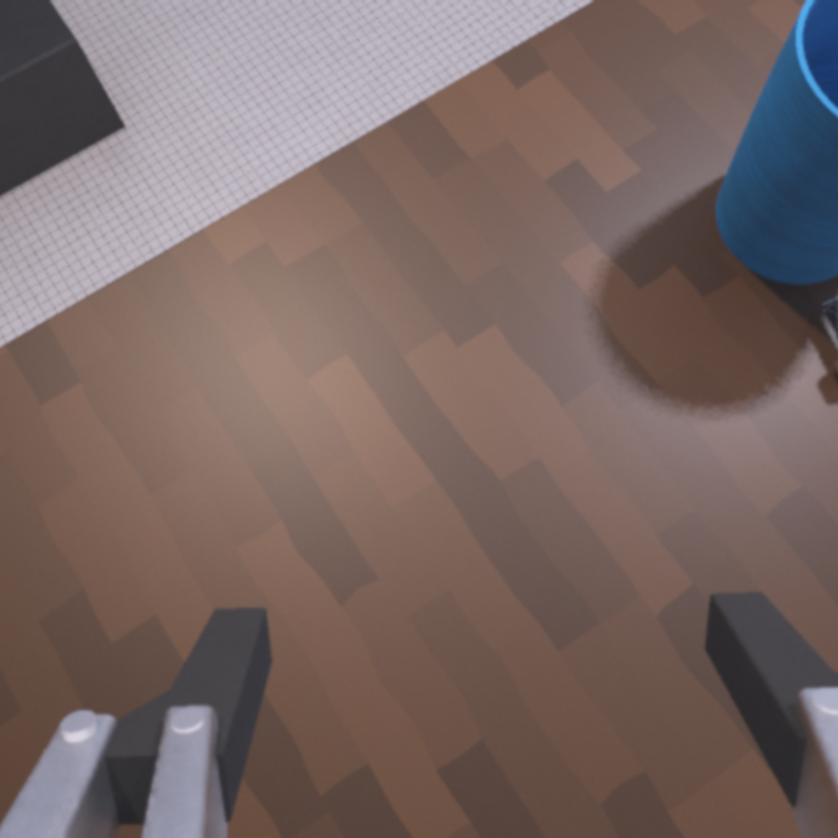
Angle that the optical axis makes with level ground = 72 deg
